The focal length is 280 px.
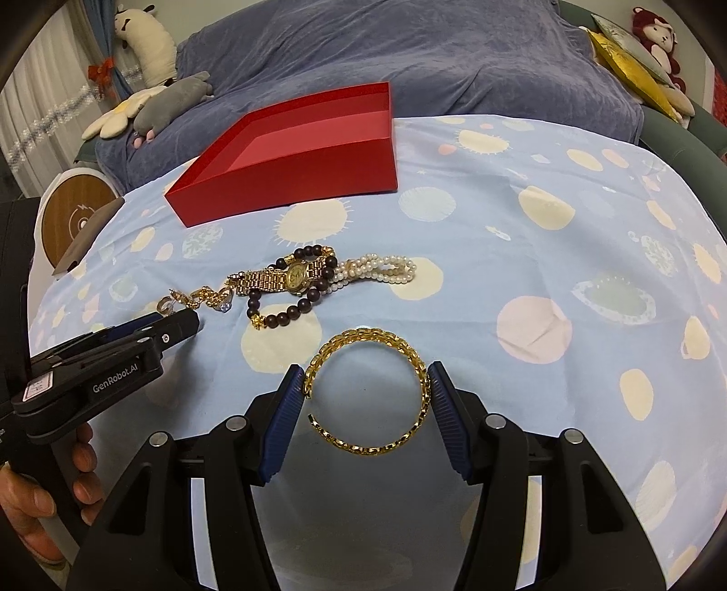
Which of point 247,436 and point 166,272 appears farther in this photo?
point 166,272

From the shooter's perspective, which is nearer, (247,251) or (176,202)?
(247,251)

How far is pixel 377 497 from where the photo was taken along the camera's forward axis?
102 mm

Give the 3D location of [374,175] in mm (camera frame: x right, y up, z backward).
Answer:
(8, 98, -214)

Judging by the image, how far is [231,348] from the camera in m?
0.16

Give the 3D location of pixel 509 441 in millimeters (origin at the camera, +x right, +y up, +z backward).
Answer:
(41, -41, -63)

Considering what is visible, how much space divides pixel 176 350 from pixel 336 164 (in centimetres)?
18.8

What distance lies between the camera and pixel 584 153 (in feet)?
0.79

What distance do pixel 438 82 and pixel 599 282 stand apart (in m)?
0.74

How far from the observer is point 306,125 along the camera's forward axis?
0.38 m

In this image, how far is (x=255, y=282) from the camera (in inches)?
6.99

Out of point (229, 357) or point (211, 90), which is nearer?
point (229, 357)

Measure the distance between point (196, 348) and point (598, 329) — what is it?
26.0 cm

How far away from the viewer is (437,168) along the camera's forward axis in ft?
0.79

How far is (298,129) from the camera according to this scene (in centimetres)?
36.9

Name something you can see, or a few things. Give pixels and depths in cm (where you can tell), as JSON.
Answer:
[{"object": "blue-covered sofa", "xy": [409, 59], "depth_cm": 65.3}, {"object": "pearl bracelet", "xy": [382, 268]}, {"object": "gold link bangle", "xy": [368, 391]}]

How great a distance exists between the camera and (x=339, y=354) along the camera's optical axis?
14.8 cm

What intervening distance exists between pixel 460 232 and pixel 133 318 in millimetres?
291
